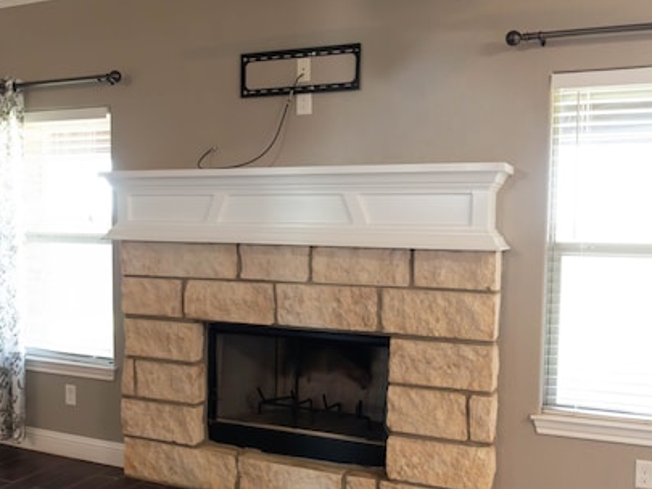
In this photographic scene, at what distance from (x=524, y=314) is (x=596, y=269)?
0.36m

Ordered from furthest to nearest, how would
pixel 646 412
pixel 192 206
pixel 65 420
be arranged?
pixel 65 420
pixel 192 206
pixel 646 412

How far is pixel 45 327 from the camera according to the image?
425cm

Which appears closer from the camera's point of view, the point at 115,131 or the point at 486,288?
the point at 486,288

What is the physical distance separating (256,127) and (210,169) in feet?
1.07

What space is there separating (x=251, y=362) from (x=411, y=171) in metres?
1.51

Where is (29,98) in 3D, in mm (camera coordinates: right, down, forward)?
(-1789, -876, 4207)

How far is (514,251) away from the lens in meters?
3.03

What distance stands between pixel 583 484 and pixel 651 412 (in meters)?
0.43

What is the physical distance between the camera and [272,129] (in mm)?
3538

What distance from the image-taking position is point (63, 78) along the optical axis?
4.09 metres

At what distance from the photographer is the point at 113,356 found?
3.99 m

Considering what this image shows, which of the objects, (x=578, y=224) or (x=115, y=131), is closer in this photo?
(x=578, y=224)

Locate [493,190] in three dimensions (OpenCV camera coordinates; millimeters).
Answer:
(710, -227, 2893)

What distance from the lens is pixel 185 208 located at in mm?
3532

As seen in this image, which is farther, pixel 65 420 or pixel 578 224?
pixel 65 420

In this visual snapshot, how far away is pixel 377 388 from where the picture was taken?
3.51 metres

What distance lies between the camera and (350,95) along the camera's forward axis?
334 centimetres

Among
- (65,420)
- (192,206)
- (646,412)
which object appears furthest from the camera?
(65,420)

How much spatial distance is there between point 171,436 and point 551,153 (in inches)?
94.4

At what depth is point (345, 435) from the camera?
3.37 m

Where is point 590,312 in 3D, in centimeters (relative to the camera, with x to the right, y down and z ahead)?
(116, 30, 296)

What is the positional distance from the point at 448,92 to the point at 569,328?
120cm
